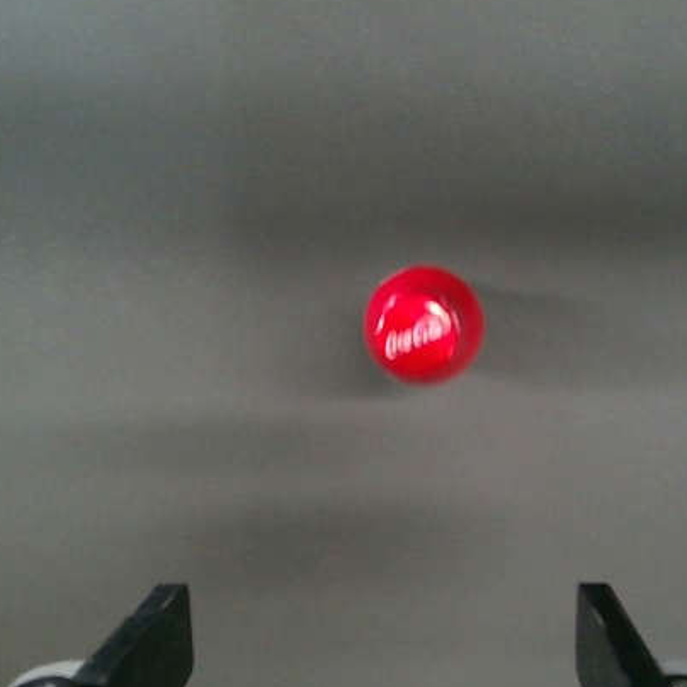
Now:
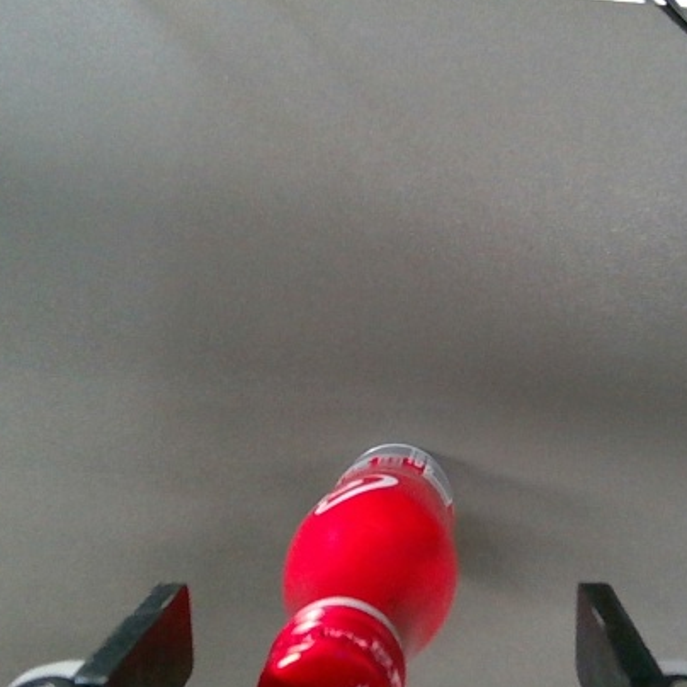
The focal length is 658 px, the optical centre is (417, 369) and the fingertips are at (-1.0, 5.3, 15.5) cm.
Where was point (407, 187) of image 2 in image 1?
[408, 71]
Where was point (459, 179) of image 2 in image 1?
[449, 59]
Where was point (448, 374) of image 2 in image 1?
[461, 217]
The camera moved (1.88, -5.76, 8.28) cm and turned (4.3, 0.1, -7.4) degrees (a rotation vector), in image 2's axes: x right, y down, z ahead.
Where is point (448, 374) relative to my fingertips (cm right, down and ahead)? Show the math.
Match in image 1: (461, 217)
Lens distortion: small
Without the rotation = (461, 217) rotated by (-4.3, -0.1, 7.4) degrees = (475, 275)
Parallax in y = 275 - 374 = -99 px
Pixels from centre = 275 - 369 = -94 px
Depth = (focal length · move down - pixels from centre · move ahead) / parallax = (658 · (-5.76) - (-94) · 8.28) / (-99) = (-3790.08 - (-778.32)) / (-99) = -3011.76 / (-99) = 30.4 cm
Right of the camera = (x - centre x) · depth / focal length = (448 - 417) · 30.4 / 658 = 1.4 cm
Down from the camera = (y - centre y) · depth / focal length = (374 - 369) · 30.4 / 658 = 0.2 cm
From the fingertips = (right, down, depth) - fingertips = (1.4, 0.2, 30.4) - (-1.0, 5.3, 15.5) = (2.4, -5.1, 14.9) cm
Between the fingers? no
